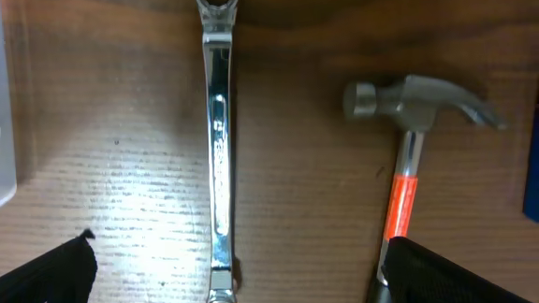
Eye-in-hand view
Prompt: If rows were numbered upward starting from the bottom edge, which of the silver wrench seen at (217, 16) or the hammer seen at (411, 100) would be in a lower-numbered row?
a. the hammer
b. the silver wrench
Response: a

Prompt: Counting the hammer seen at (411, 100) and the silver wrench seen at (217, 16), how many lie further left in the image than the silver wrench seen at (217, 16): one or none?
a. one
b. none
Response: b

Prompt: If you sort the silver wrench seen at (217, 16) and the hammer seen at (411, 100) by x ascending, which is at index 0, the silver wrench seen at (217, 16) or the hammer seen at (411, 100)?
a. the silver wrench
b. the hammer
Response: a

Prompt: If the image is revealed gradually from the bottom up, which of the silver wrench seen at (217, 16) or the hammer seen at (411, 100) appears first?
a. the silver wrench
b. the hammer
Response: b

